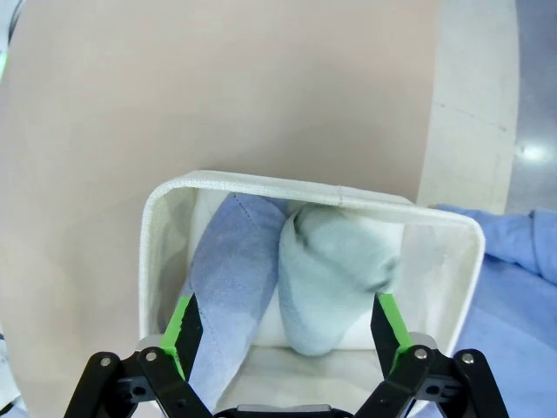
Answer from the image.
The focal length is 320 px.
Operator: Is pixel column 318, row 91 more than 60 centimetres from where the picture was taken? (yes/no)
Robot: No.
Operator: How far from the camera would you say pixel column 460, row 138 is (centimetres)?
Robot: 125.5 centimetres.
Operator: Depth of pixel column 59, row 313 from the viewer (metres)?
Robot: 0.360 metres.
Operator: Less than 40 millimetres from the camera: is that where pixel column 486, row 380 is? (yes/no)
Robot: No.
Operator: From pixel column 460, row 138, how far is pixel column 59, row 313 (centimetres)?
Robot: 153.2 centimetres.
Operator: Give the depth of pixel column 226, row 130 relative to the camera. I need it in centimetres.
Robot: 33.8 centimetres.
